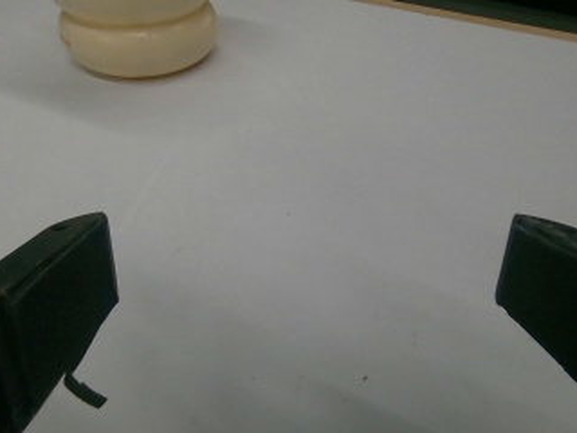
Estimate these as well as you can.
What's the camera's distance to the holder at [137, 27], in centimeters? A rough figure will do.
about 22 cm
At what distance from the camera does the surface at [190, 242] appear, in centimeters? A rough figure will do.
about 16 cm
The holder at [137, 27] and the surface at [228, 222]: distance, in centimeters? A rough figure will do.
about 14 cm
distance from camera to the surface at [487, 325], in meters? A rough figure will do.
about 0.14 m
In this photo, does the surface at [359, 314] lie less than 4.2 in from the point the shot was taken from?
nope
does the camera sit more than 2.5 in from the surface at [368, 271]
yep
